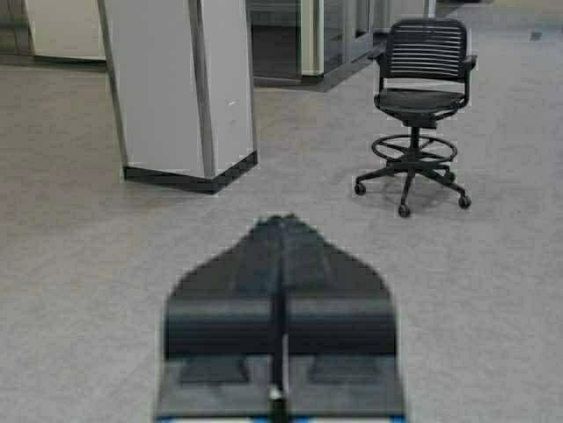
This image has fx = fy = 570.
[request] Distance of pixel [401, 232] from the lens?
A) 1.51m B) 4.74m C) 8.40m D) 2.68m
[reply] D)
[request] Distance of pixel [285, 174] from the lens?
A) 7.11m B) 15.00m C) 1.60m D) 3.37m
[reply] D)
[request] Distance of pixel [412, 304] from the lens?
A) 1.21m B) 2.16m C) 3.85m
[reply] B)
